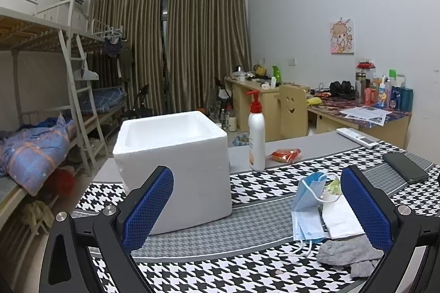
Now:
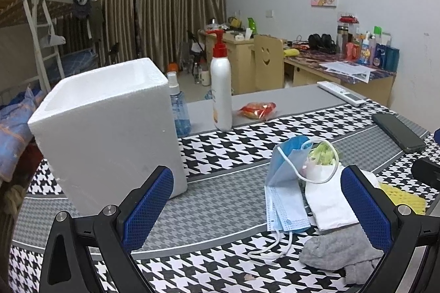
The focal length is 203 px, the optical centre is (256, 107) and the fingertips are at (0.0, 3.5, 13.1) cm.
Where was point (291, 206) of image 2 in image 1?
[311, 224]
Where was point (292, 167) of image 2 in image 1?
[312, 193]
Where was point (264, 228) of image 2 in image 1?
[291, 239]
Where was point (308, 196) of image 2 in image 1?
[325, 217]
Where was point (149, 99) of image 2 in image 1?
[212, 145]
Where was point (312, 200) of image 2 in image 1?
[327, 219]
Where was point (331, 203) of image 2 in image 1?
[341, 221]
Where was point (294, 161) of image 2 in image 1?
[314, 189]
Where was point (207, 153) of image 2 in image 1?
[246, 188]
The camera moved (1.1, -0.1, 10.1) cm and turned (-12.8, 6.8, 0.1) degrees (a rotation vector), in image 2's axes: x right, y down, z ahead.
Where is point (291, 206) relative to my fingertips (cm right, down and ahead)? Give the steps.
In image 1: (311, 224)
Lens distortion: too large to triangulate
Depth ≈ 22.9 cm
Right of the camera ≈ 4.3 cm
Down from the camera ≈ 12.2 cm
Offset = (right, down, depth) - fingertips = (4.3, 12.2, 22.9) - (0.0, 3.5, 13.1) = (4.3, 8.7, 9.8) cm
If I closed now, would that point be between the fingertips? no
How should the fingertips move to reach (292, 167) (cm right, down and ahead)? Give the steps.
In image 1: (312, 193)
Lens distortion: too large to triangulate
Depth ≈ 23.4 cm
Right of the camera ≈ 4.3 cm
Down from the camera ≈ 7.1 cm
Offset = (right, down, depth) - fingertips = (4.3, 7.1, 23.4) - (0.0, 3.5, 13.1) = (4.3, 3.6, 10.3) cm
If I closed now, would that point be between the fingertips? no
